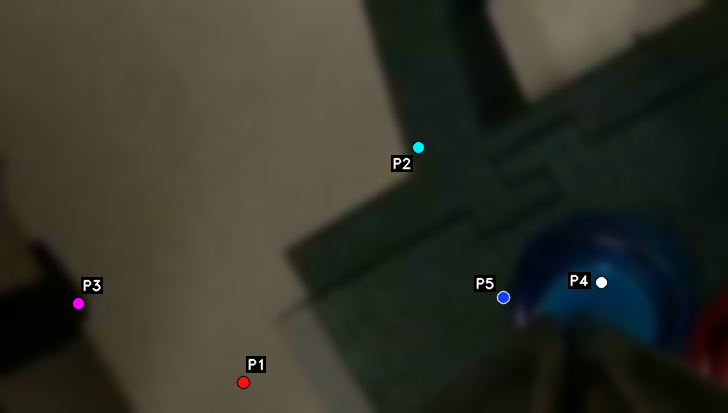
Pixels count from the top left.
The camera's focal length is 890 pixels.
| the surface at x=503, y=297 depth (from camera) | 16.2 cm |
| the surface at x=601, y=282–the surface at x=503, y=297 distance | 2.1 cm |
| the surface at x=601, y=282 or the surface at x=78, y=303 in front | the surface at x=601, y=282 |
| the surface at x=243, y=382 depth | 28.9 cm |
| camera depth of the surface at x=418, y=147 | 16.2 cm |
